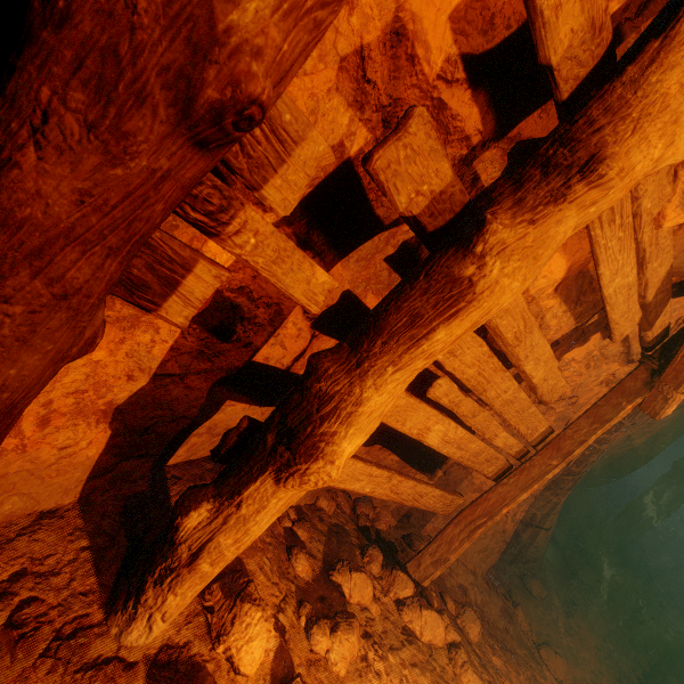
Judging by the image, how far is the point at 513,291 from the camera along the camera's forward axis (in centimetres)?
129

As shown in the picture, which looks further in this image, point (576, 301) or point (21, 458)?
point (576, 301)

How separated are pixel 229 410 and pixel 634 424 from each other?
18.6 ft

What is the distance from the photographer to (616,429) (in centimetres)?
502

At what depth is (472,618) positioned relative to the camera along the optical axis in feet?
12.3

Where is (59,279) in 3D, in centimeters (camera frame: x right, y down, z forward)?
(-57, -13, 72)

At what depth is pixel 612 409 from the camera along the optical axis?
314 cm

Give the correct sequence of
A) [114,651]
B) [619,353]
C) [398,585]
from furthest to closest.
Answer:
[619,353] → [398,585] → [114,651]

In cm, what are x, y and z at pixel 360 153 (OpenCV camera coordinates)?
(8, -81, 154)

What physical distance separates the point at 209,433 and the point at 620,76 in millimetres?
2600

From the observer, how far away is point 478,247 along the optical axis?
126 centimetres

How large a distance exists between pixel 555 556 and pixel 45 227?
334 inches

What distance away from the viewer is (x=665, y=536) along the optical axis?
30.5 feet

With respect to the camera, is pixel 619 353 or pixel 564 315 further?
pixel 619 353

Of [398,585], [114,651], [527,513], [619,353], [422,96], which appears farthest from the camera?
[527,513]

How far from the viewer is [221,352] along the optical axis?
1.99 metres

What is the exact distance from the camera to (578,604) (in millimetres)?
6016

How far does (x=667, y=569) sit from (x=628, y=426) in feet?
18.3

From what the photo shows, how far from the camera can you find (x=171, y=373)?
1865mm

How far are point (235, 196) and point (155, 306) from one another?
1.36 feet

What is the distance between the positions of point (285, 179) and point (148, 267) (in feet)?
1.55

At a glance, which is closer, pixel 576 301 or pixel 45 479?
pixel 45 479

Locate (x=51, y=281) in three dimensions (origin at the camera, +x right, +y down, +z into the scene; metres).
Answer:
(-0.58, -0.12, 0.71)
